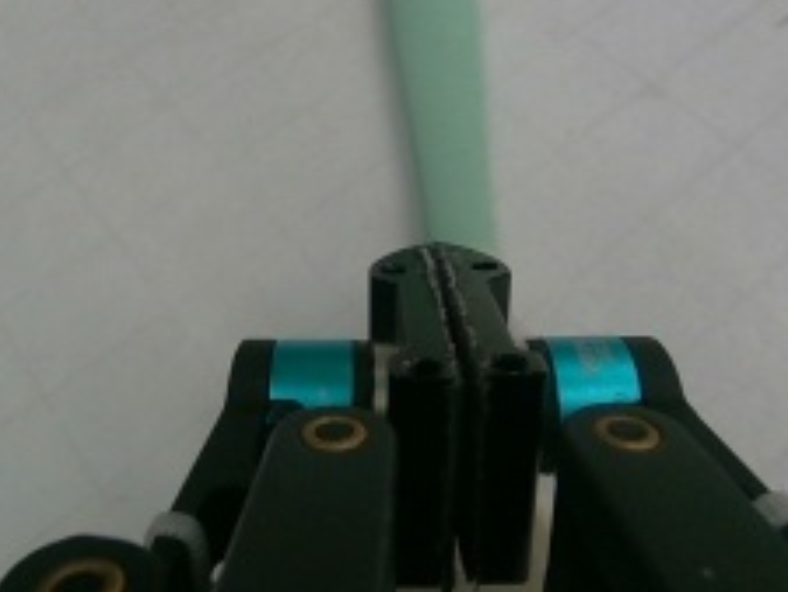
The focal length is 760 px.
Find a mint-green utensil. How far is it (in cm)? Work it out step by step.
Position in the image: (432, 57)
Edges: (394, 62), (481, 54)
Size in pixels = sqrt((481 - 394)^2 + (62 - 54)^2) = 87 px
Real size: about 1.7 cm
Depth = focal length * real size / size in pixels = 760 * 1.7 / 87 = 14.9 cm
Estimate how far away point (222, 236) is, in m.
0.13
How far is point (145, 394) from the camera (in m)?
0.12
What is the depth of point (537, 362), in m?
0.08
